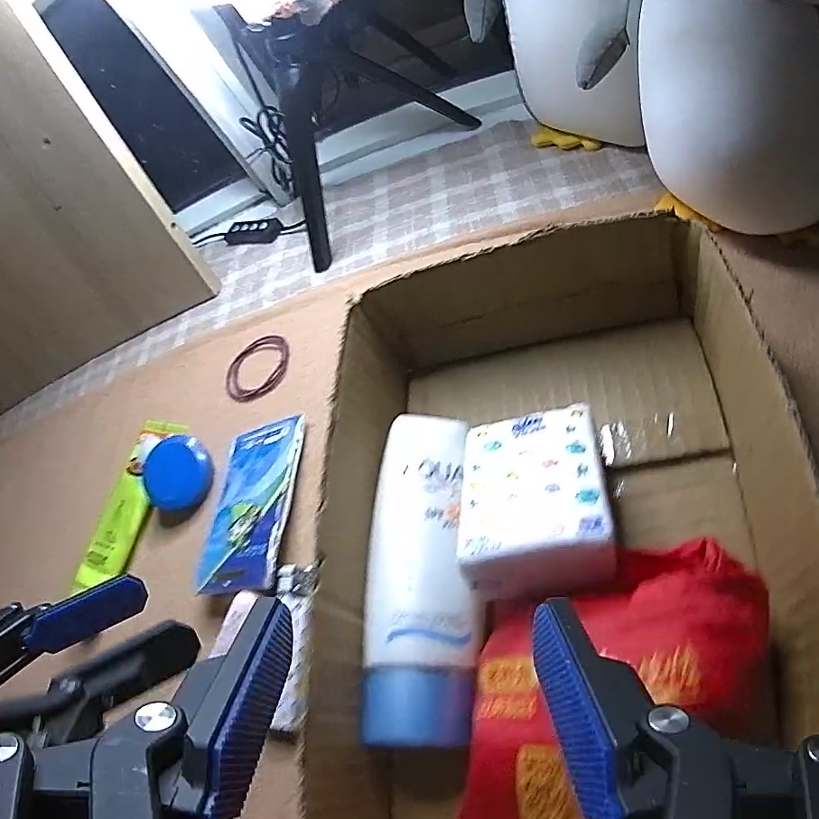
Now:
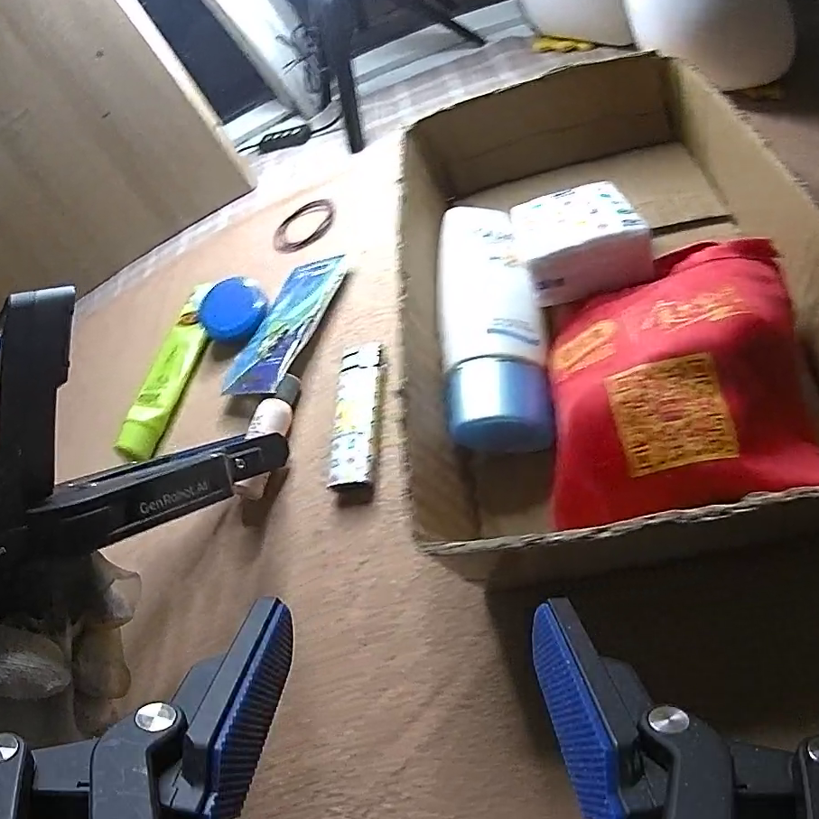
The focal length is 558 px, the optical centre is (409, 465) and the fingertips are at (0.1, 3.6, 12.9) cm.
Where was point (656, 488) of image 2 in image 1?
out of view
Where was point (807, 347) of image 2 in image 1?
[776, 659]
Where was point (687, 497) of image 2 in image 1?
out of view
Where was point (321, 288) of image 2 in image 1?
[280, 460]
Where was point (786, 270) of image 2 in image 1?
[768, 570]
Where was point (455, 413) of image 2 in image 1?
[366, 722]
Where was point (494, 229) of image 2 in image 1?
[442, 461]
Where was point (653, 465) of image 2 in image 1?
out of view
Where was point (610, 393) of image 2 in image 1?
[517, 771]
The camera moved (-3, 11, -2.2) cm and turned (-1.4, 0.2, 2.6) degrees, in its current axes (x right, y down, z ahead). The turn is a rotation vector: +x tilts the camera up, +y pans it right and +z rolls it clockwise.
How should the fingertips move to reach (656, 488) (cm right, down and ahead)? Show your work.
Match in image 1: out of view, so can't triangulate
Depth by eye ~ 16.2 cm
Right of the camera ~ 7.7 cm
Down from the camera ~ 0.7 cm
Offset = (right, down, depth) - fingertips = (7.7, 0.7, 16.2) - (0.1, 3.6, 12.9) = (7.6, -2.9, 3.3) cm
Would closing now pinch that exact spot? no
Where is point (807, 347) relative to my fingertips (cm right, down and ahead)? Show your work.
Match in image 1: (776, 659)
Lens distortion: too large to triangulate
Depth by eye ~ 18.6 cm
Right of the camera ~ 16.6 cm
Down from the camera ~ -5.0 cm
Offset = (right, down, depth) - fingertips = (16.6, -5.0, 18.6) - (0.1, 3.6, 12.9) = (16.5, -8.6, 5.7) cm
Would closing now pinch that exact spot? no
